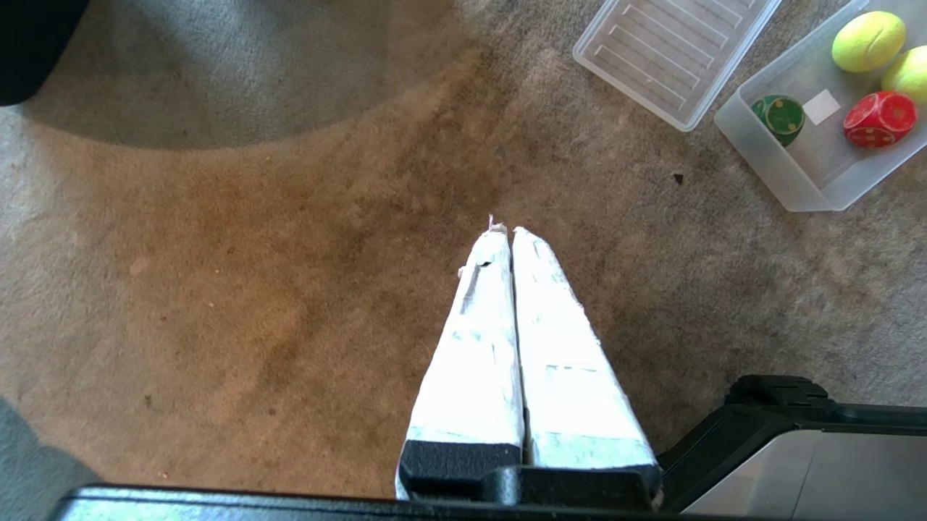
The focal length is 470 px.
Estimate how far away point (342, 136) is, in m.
0.61
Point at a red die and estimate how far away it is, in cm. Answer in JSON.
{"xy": [880, 120], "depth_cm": 54.0}
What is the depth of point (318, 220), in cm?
60.1
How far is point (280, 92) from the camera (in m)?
0.61
